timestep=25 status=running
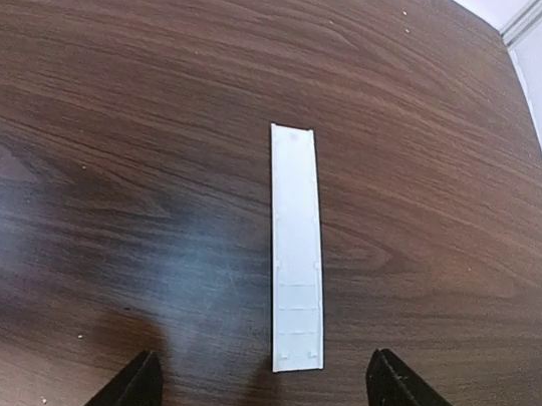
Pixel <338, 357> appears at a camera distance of 182 millimeters.
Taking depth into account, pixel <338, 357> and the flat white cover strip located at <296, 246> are 70 millimeters apart.
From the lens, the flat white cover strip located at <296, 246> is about 195 millimeters away.
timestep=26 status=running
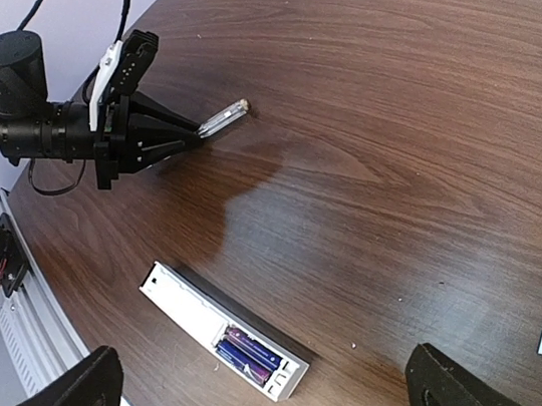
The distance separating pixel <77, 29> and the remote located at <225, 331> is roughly 689 millimeters.
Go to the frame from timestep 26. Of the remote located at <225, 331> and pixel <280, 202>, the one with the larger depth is pixel <280, 202>.
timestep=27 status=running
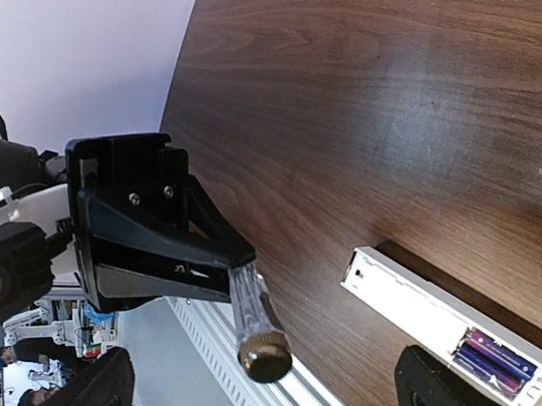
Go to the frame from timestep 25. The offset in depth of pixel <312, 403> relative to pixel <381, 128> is -83 millimeters.
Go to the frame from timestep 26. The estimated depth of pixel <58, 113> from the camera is 264 millimeters.
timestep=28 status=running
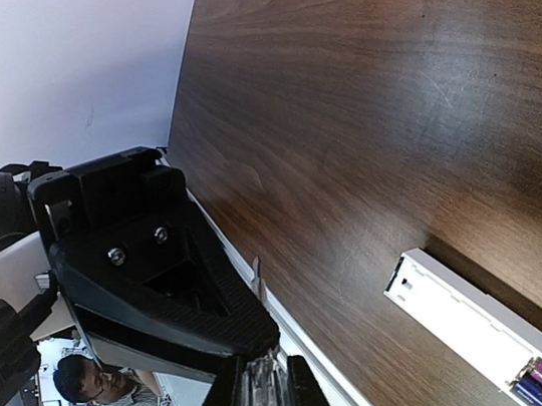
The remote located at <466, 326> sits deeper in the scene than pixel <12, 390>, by 53 millimeters.
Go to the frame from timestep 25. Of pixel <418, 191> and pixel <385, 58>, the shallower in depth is pixel <418, 191>.
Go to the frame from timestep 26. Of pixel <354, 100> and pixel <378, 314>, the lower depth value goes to pixel <378, 314>.
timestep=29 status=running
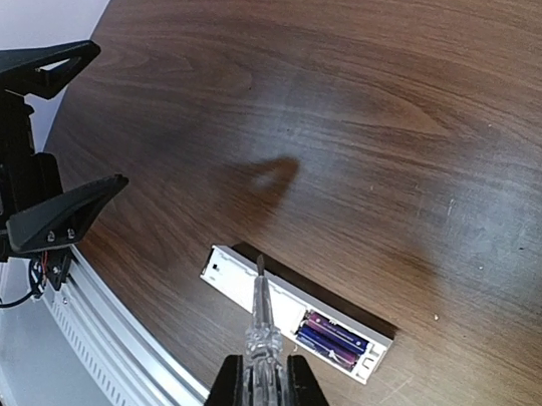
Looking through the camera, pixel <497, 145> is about 189 millimeters away.
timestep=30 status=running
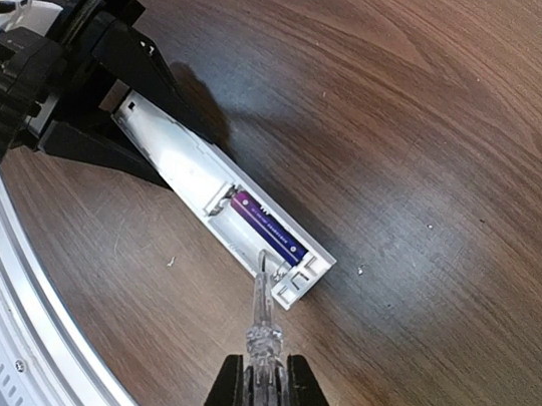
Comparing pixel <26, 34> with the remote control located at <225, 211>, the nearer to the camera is pixel <26, 34>.
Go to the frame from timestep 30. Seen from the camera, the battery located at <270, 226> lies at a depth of 153 millimeters.
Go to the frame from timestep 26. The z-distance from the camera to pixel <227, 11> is 468 millimeters.
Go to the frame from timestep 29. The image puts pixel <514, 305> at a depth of 169 millimeters.
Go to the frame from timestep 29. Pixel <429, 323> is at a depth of 196 millimeters.
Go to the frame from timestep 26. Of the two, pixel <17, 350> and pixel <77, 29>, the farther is pixel <77, 29>.
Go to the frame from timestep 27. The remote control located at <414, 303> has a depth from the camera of 183 millimeters.
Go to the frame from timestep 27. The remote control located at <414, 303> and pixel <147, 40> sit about 610 millimeters from each other.
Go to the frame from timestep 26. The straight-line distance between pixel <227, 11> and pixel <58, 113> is 323 millimeters.
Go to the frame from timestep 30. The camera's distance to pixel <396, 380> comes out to 150 millimeters.
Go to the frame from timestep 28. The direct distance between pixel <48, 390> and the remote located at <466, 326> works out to 4274 millimeters.
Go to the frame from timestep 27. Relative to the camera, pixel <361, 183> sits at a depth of 248 millimeters.
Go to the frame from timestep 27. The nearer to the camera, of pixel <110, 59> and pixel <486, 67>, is pixel <486, 67>.
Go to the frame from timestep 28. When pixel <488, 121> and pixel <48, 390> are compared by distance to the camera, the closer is pixel <488, 121>.
